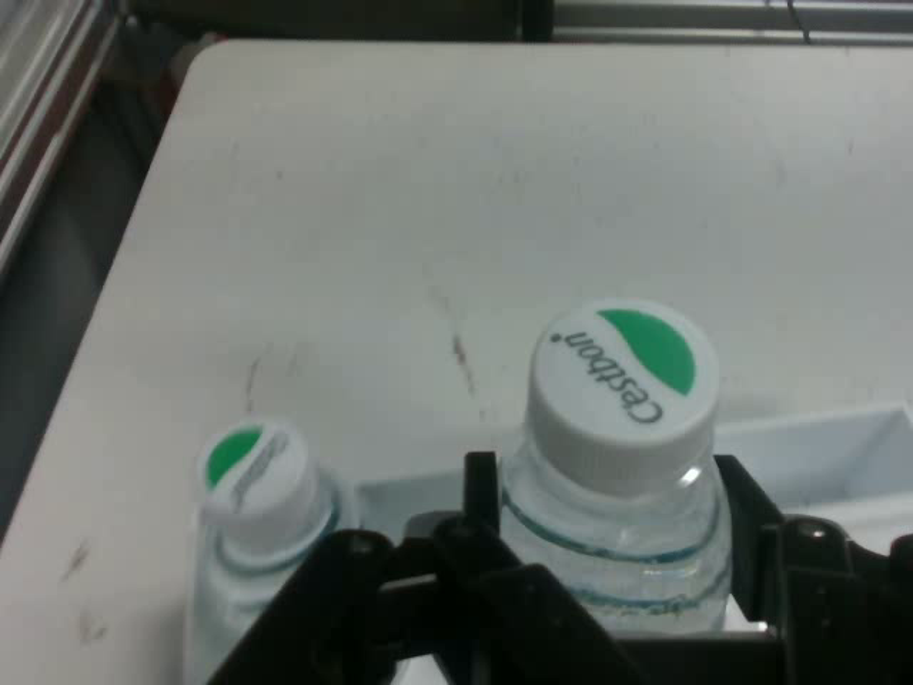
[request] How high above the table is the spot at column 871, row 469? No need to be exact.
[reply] About 4 centimeters
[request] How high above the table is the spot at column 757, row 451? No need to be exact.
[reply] About 6 centimeters
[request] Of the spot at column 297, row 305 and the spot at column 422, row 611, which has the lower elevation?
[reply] The spot at column 297, row 305
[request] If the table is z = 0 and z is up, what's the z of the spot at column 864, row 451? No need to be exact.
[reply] About 5 centimeters
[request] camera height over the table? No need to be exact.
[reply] About 40 centimeters
